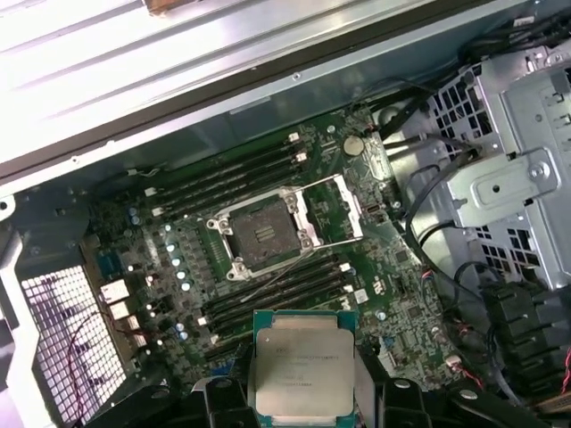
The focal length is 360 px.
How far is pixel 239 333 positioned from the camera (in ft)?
1.176

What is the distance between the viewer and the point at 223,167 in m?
0.353

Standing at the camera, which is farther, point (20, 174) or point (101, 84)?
point (101, 84)

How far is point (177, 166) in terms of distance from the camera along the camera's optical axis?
1.148 feet

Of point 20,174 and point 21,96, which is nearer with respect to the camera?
point 20,174

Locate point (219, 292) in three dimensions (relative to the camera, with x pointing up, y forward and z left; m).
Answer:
(-0.075, 0.358, 0.066)

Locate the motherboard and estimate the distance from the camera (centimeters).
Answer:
(393, 263), 36.2 centimeters

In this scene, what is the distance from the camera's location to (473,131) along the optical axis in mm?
312

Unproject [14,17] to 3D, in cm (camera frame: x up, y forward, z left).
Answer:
(21.0, 36.4, 28.0)

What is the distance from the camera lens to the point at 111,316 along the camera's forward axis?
0.329 m

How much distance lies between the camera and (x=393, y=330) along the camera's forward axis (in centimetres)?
36.3

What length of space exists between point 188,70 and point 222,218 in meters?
0.162

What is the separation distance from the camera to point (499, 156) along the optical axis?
27.9 centimetres

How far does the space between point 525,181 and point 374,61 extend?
0.531ft

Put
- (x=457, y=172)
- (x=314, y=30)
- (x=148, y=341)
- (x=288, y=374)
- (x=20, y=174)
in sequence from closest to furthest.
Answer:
1. (x=288, y=374)
2. (x=20, y=174)
3. (x=457, y=172)
4. (x=148, y=341)
5. (x=314, y=30)

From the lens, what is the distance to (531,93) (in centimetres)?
27.8

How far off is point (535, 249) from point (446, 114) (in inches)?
5.78

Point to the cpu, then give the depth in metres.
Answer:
(303,369), 0.153 metres

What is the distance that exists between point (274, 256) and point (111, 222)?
0.167 m
